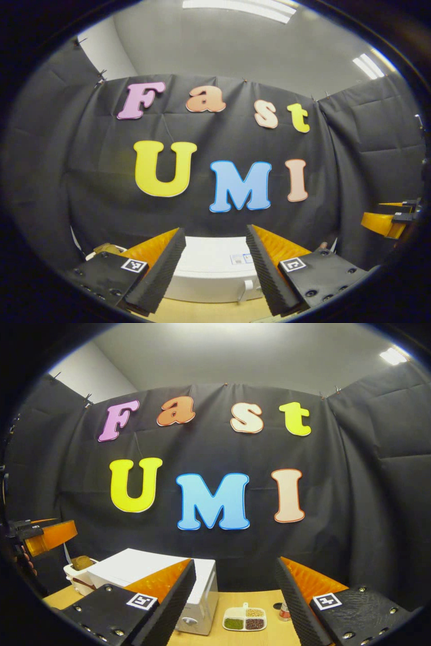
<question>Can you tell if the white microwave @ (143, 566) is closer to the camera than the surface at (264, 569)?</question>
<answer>Yes</answer>
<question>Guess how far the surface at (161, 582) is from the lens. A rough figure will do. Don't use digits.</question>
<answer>Ten centimetres</answer>
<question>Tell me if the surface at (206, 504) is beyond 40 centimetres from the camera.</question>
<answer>Yes</answer>
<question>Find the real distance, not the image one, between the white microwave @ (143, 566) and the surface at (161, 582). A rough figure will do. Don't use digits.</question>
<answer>Forty-seven centimetres</answer>
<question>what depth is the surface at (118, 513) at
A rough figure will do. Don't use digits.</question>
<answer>Seventy-five centimetres</answer>
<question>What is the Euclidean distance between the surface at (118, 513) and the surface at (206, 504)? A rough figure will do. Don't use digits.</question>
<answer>Forty-nine centimetres</answer>
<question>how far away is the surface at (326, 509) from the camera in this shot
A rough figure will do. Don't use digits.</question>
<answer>Seventy centimetres</answer>
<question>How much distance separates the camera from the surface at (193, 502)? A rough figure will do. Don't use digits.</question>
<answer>Seventy-five centimetres</answer>
